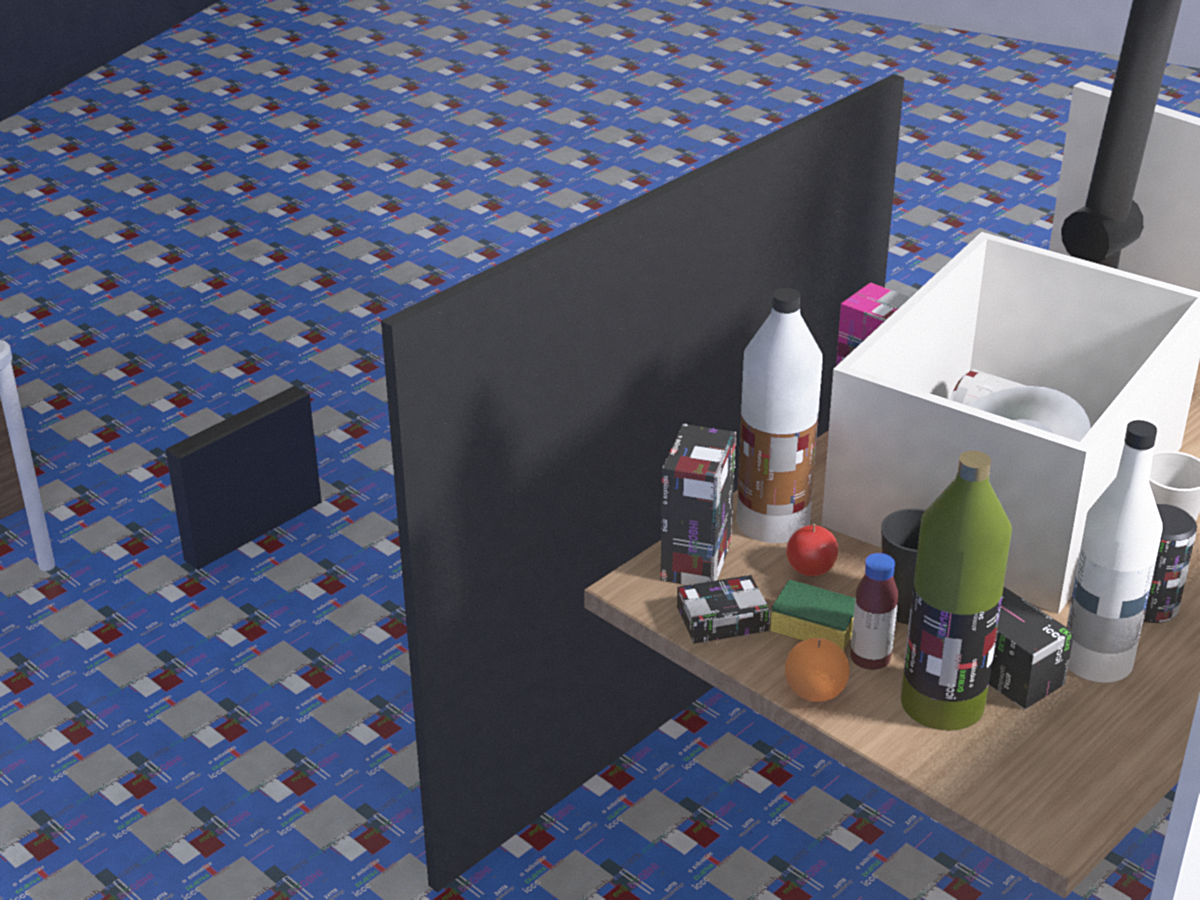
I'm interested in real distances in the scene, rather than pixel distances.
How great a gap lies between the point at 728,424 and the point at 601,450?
28.9cm

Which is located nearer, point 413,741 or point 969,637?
point 969,637

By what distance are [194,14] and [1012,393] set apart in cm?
395.6

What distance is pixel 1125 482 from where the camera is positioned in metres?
1.835

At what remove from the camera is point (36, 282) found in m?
4.184

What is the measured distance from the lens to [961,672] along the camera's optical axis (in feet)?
6.054

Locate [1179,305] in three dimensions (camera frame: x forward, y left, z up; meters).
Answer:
(2.212, -0.702, 0.175)

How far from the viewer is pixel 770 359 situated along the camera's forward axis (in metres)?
2.028

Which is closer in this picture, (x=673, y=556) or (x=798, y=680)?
(x=798, y=680)

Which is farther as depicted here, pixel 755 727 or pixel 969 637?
pixel 755 727

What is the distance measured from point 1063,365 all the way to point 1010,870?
2.645 feet

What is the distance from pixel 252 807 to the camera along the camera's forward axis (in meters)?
2.805

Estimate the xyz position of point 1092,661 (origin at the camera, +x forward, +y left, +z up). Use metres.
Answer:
(1.939, -0.523, -0.225)

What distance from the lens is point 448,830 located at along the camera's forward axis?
103.09 inches

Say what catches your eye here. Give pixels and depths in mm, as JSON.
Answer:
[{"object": "bottle", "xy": [778, 424], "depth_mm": 2063}]

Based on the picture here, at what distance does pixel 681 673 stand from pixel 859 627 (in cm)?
100.9

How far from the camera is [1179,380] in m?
2.189

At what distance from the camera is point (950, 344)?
2332 millimetres
